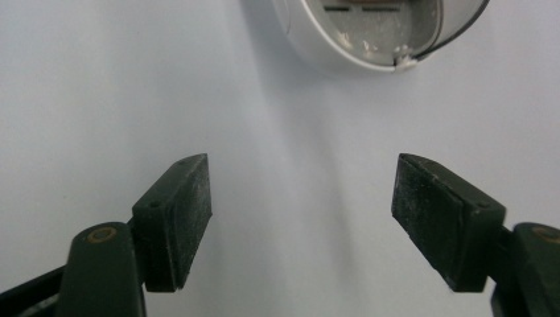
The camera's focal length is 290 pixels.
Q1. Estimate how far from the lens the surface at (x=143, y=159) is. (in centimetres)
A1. Approximately 15.9 cm

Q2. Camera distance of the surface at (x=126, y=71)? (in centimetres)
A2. Approximately 15.8 cm

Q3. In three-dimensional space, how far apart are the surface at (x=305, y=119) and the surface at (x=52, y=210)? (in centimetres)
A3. Approximately 15.0 cm

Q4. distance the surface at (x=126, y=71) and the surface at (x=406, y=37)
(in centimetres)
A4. Approximately 15.4 cm

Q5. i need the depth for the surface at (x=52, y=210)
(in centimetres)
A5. Approximately 15.9 cm

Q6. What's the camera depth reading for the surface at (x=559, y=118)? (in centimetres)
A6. Approximately 15.9 cm

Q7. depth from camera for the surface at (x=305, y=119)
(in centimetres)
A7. Approximately 15.9 cm

